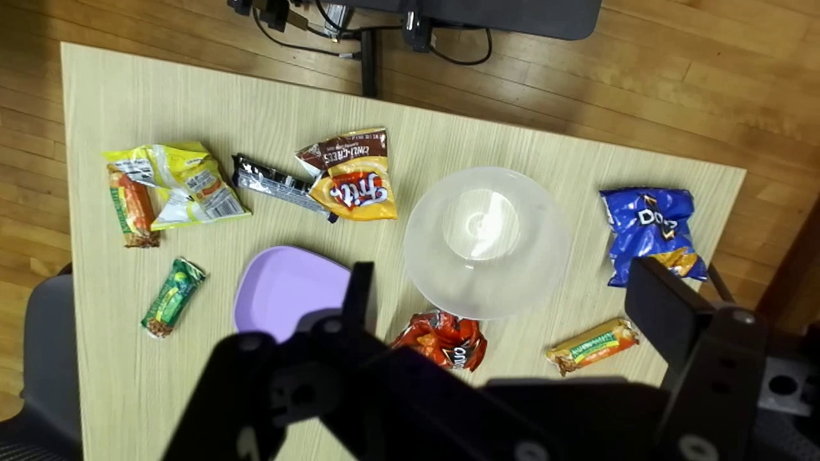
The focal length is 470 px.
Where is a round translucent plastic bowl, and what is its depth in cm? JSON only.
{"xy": [485, 234], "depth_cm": 65.6}
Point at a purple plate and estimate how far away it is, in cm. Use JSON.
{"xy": [295, 282], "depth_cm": 69.5}
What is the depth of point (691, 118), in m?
1.34
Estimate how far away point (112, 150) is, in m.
0.65
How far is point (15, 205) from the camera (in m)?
1.60
